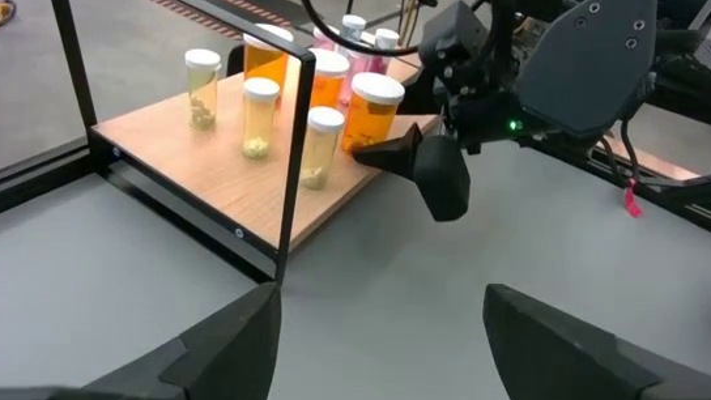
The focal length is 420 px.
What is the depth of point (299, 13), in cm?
324.0
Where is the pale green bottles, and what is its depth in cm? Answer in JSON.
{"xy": [256, 113], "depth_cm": 33.0}
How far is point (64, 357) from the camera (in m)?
0.250
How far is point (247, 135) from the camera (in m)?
0.351
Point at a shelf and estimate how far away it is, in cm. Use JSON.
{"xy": [173, 132], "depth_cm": 35.8}
